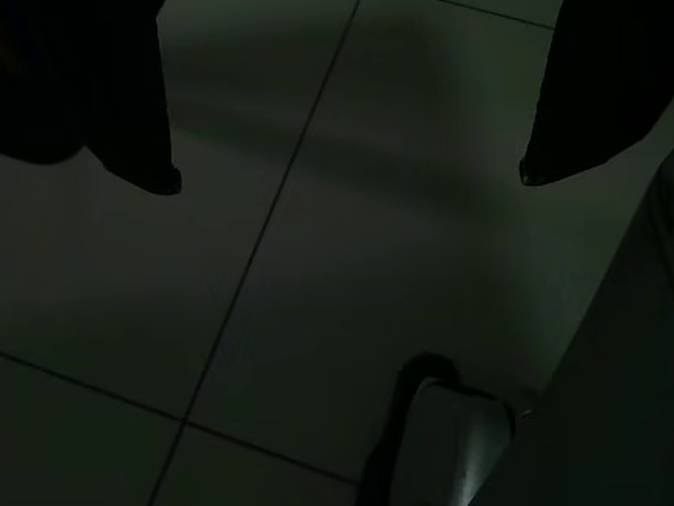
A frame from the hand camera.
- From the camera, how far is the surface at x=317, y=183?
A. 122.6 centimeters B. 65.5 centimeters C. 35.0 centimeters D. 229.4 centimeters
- B
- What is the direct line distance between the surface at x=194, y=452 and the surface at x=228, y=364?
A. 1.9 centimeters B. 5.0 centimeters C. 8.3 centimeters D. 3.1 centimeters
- C
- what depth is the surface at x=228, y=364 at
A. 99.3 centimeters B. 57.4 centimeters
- B
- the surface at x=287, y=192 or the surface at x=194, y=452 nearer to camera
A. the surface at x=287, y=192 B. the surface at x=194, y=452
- B
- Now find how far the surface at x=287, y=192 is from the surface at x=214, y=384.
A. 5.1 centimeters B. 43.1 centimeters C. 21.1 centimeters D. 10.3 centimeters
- C
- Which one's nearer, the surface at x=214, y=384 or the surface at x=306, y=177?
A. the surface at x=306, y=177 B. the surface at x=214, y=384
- B
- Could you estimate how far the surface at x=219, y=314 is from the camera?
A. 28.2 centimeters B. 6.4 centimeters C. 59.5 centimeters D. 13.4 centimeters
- C
